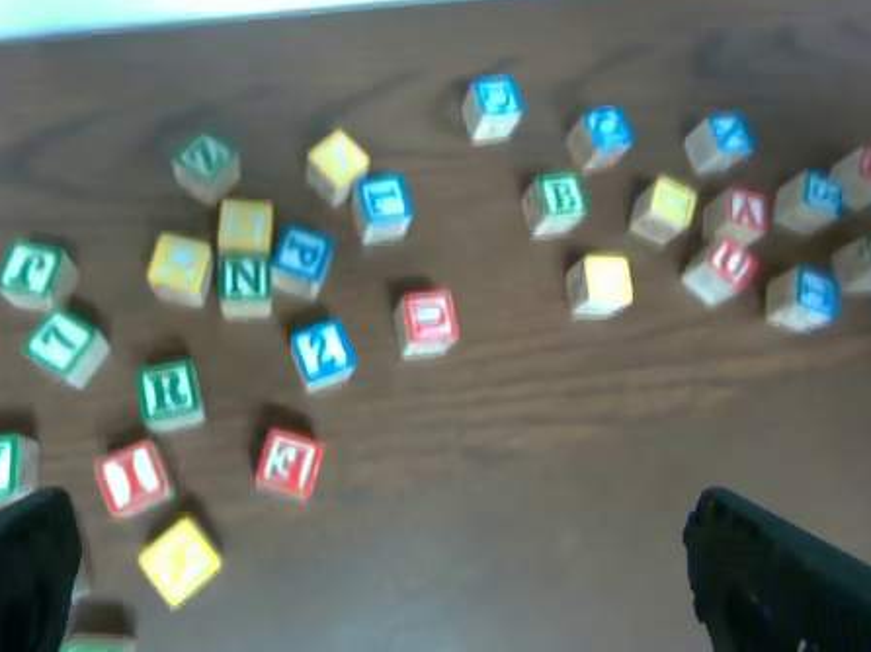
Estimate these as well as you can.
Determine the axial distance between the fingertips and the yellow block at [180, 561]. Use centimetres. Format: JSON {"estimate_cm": 15.3}
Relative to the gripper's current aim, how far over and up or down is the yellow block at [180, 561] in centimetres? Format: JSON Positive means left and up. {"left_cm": 9.7, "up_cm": -18.1}
